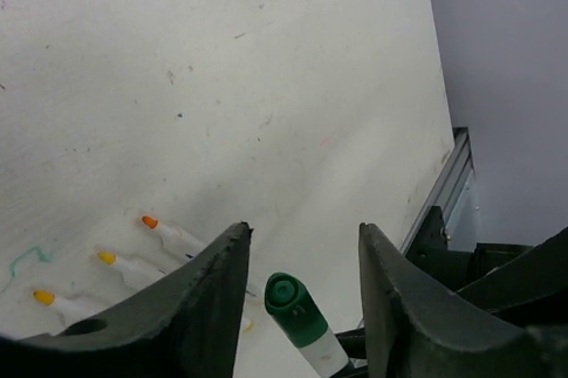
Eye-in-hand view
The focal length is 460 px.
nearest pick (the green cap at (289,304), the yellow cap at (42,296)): the green cap
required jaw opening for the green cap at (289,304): 12 millimeters
